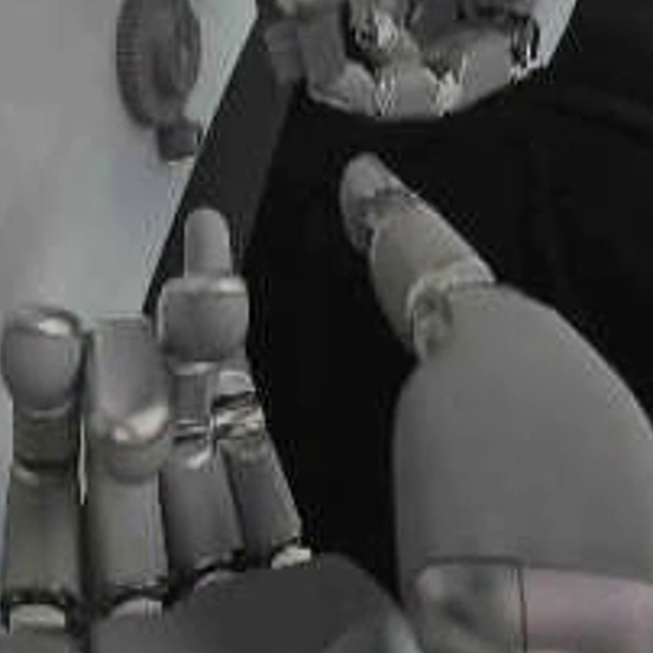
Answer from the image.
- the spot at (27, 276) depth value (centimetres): 14.1
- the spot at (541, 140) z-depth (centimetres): 76.3
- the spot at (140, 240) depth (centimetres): 22.4
